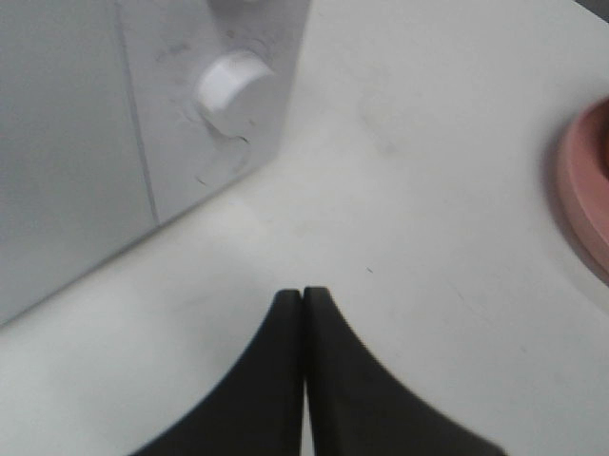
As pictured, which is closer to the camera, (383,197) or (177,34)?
(177,34)

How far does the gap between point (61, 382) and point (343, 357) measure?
22.5 cm

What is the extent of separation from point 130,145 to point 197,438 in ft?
0.533

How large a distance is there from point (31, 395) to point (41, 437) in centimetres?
2.2

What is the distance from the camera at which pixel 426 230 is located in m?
0.327

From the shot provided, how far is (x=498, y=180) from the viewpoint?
14.17 inches

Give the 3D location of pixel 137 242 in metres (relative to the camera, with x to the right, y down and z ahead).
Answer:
(-0.104, 0.022, 0.298)

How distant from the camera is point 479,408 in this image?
0.885 feet

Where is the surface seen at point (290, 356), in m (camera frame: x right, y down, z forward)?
(-0.002, 0.027, 0.086)

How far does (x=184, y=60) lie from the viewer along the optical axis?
181 millimetres

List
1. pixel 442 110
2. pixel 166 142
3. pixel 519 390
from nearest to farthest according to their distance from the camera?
pixel 166 142 < pixel 519 390 < pixel 442 110

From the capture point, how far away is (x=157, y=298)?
0.282 metres

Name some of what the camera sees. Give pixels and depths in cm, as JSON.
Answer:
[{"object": "pink plate", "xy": [581, 194], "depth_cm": 34.0}]

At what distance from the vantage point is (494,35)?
0.459 m

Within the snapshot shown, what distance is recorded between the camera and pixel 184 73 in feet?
0.610

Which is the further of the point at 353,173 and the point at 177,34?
the point at 353,173

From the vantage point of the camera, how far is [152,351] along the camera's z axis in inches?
10.50

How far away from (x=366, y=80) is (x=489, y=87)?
11.1cm
